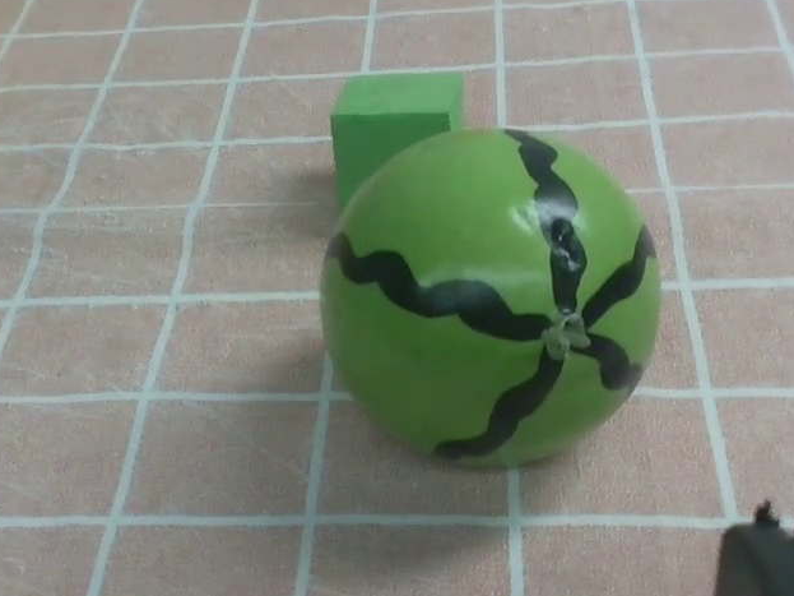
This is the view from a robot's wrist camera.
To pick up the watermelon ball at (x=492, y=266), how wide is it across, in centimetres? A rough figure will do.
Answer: 7 cm
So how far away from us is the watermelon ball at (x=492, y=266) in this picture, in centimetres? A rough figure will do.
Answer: 23 cm
